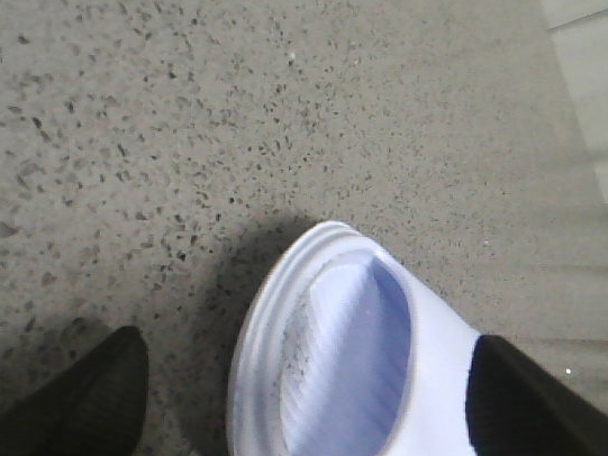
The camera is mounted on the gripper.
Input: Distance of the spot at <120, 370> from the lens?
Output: around 9.8 centimeters
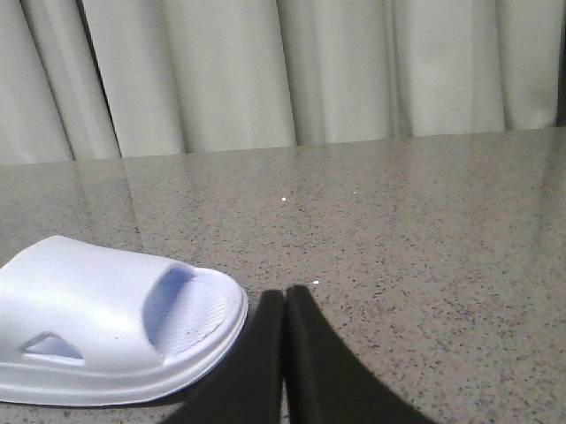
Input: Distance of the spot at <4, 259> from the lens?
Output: around 37.3 centimeters
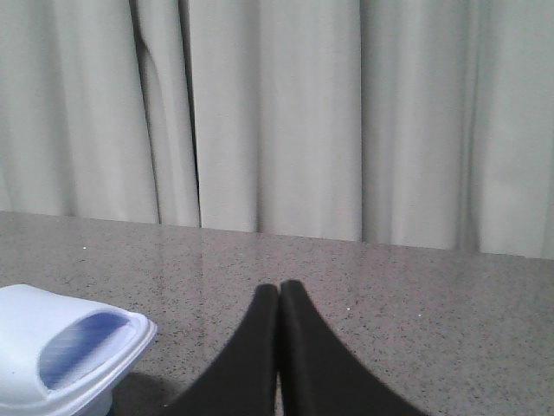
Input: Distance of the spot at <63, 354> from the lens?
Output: around 25.1 centimeters
